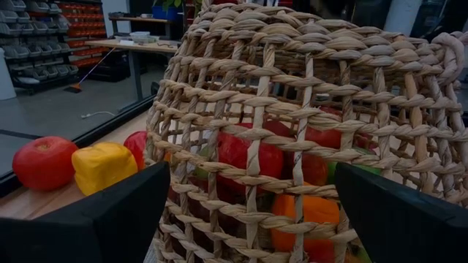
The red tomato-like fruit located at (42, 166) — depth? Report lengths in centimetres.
31.2
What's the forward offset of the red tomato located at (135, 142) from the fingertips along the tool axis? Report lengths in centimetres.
24.9
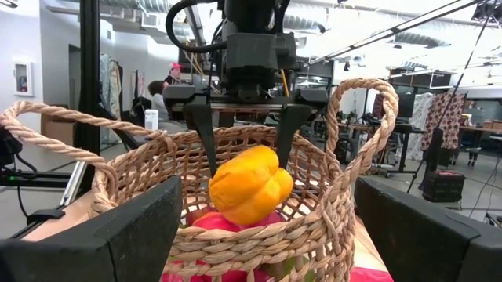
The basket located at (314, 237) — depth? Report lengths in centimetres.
15.5
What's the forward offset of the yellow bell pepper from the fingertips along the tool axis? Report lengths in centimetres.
9.7
